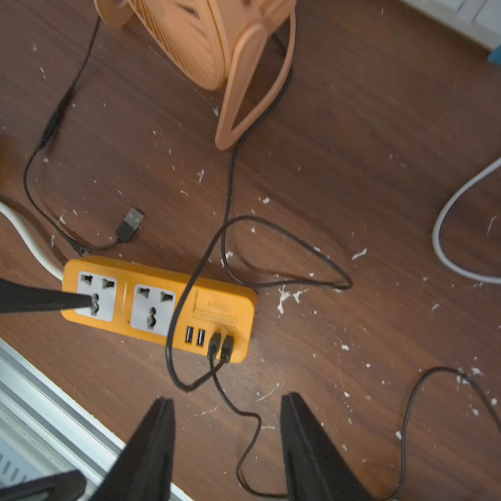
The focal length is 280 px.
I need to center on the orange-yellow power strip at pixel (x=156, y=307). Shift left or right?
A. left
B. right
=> A
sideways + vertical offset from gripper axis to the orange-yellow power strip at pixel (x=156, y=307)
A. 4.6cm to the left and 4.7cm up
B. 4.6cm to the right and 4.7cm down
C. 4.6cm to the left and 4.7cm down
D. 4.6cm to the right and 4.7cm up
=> C
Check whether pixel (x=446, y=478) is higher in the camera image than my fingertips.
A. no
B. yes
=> A
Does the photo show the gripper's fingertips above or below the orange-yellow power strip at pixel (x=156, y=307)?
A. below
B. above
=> A
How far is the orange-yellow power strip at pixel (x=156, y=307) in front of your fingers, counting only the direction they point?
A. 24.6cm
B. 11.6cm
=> B
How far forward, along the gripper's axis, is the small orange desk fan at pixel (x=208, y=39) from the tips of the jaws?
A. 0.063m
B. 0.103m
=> B
